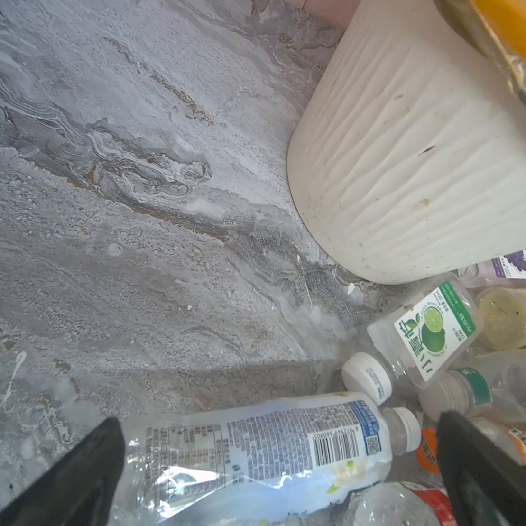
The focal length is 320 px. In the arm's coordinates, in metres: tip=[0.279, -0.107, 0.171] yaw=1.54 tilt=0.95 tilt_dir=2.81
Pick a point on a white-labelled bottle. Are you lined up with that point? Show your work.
White-labelled bottle: at (257, 449)
Going straight down, the gripper lands at: (204, 420)
Gap right in the picture ≈ 0.029 m
Gap up in the picture ≈ -0.015 m
Picture right, in the arm's axes = (cos(yaw), sin(yaw)) = (cos(1.54), sin(1.54)) = (0.031, 1.000)
Picture up, in the arm's axes = (-sin(yaw), cos(yaw)) = (-1.000, 0.031)
Move = gap right × picture right + gap up × picture up = 0.029 × (0.031, 1.000) + (-0.015) × (-1.000, 0.031) = (0.016, 0.029) m
Target = tip + move = (0.279, -0.107) + (0.016, 0.029) = (0.295, -0.078) m
Length of the move = √(0.016² + 0.029²) = 0.033 m
Lined up (within 0.02 m)? 0.033 ≥ 0.02, so no
